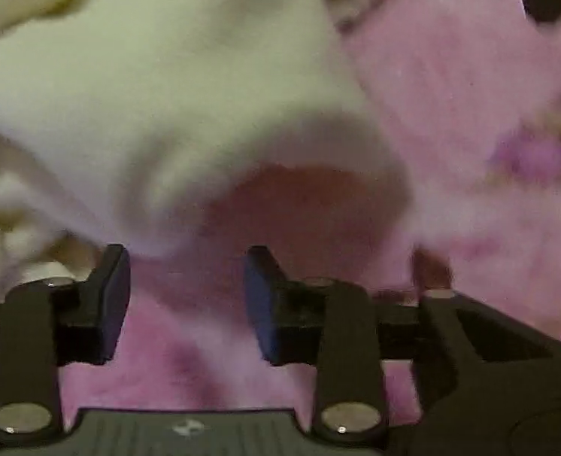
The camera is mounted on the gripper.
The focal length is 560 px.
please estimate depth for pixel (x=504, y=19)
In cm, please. about 24 cm
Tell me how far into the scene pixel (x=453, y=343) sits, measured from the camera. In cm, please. about 9 cm
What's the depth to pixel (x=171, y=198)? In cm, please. about 17 cm
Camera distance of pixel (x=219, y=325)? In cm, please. about 19 cm
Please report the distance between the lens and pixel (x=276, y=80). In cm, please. about 18 cm
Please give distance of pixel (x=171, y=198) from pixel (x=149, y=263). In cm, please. about 5 cm
